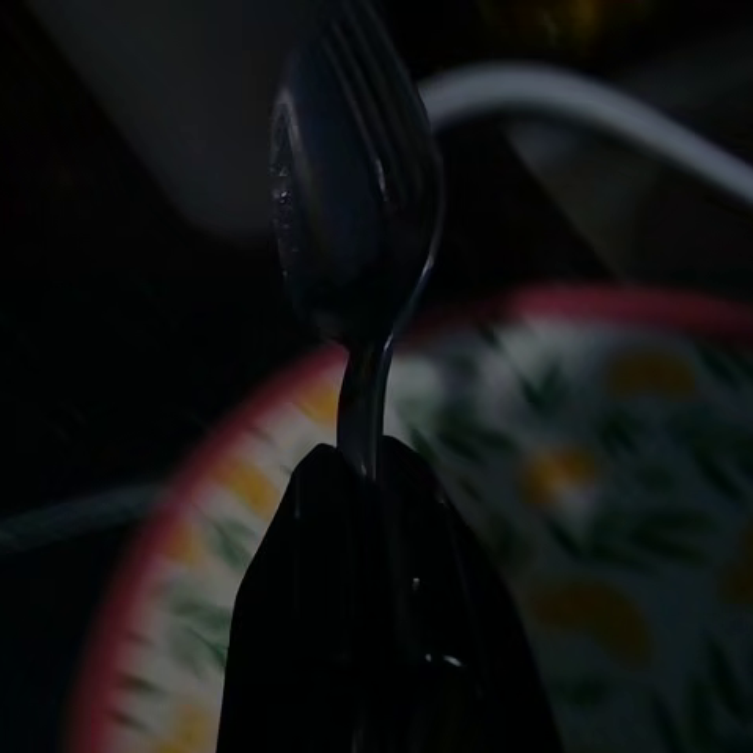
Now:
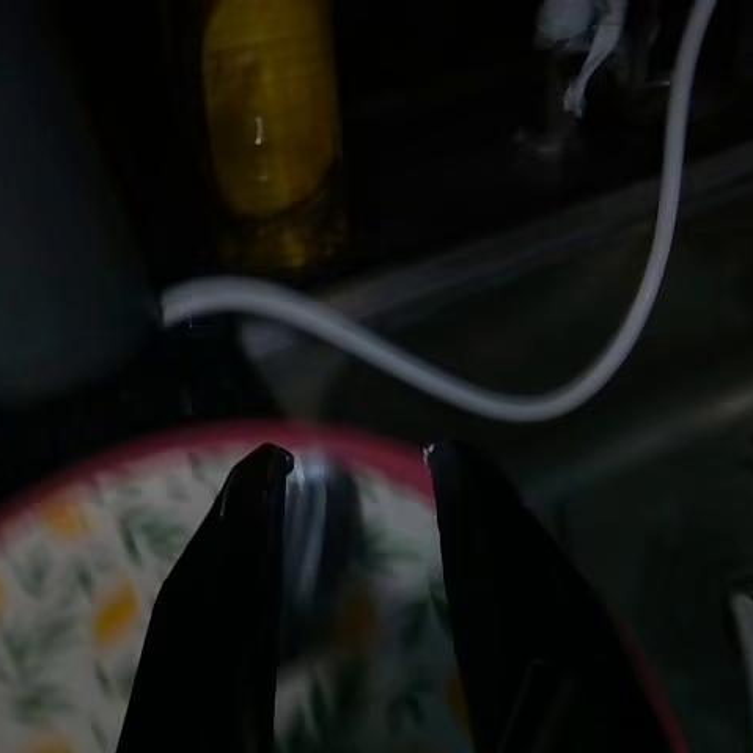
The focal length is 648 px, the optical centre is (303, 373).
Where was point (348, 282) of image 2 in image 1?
[666, 56]
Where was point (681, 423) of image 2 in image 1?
out of view
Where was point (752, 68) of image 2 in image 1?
out of view
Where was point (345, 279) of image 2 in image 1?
[662, 51]
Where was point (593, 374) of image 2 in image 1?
out of view
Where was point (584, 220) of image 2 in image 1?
out of view
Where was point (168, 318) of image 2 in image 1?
[420, 122]
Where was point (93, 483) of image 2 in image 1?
hidden
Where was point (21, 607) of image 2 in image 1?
hidden
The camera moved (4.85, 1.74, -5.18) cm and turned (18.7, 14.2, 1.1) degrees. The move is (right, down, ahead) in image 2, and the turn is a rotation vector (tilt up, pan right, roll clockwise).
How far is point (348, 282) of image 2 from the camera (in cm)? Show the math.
Same point in image 1: (666, 56)
Lens distortion: small
With the camera's turn undone = (666, 56) rotated by (-18.7, -14.2, -1.1) degrees = (451, 302)
Disparity in x = 451 - 348 = 103 px
Pixels from centre = 451 - 303 = 148 px
Depth = (focal length * move right - pixels from centre * move ahead) / disparity = (648 * 4.85 - 148 * (-5.18)) / 103 = (3142.8 - (-766.64)) / 103 = 3909.44 / 103 = 38.0 cm
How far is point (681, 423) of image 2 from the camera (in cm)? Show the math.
Same point in image 1: out of view, so can't triangulate
Estimated depth ~ 50.2 cm
